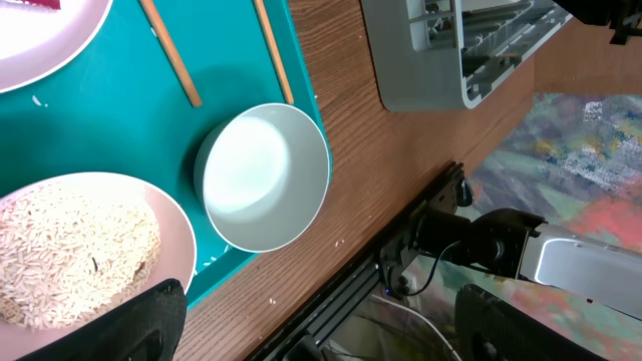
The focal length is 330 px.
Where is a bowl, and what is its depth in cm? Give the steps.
Pixel: (262, 168)
Endpoints: (205, 209), (326, 146)
Size in pixels = sqrt((326 - 205)^2 + (209 - 146)^2) = 136 px
True size ≈ 11.6 cm
Depth = focal length * true size / size in pixels = 330 * 11.6 / 136 = 28.1 cm
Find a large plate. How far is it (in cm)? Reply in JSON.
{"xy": [45, 35], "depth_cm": 18.4}
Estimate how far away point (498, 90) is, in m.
0.64
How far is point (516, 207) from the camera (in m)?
0.98
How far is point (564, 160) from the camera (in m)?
0.81
